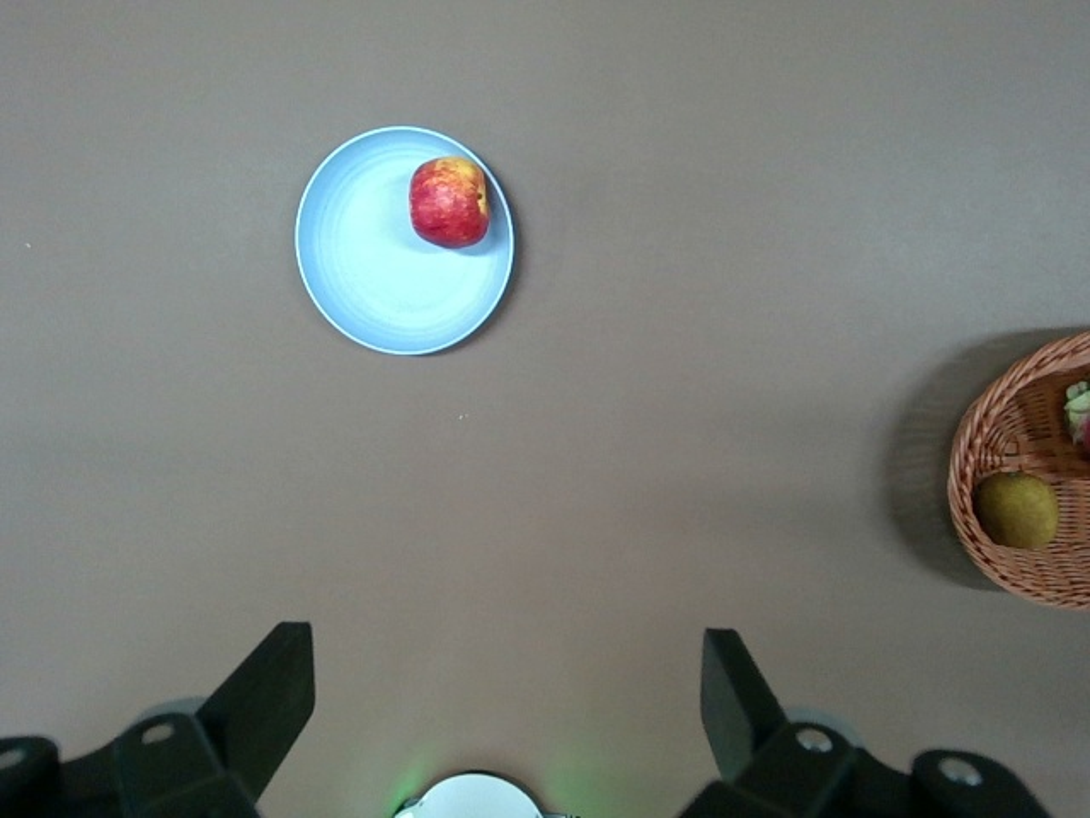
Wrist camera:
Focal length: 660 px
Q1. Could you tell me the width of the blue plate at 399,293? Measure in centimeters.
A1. 19.9 cm

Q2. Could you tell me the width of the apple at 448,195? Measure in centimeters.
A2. 6.2 cm

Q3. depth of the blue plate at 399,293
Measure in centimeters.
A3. 61.5 cm

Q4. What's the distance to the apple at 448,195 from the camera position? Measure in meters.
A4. 0.538 m

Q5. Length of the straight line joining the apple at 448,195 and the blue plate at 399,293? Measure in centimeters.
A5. 11.7 cm

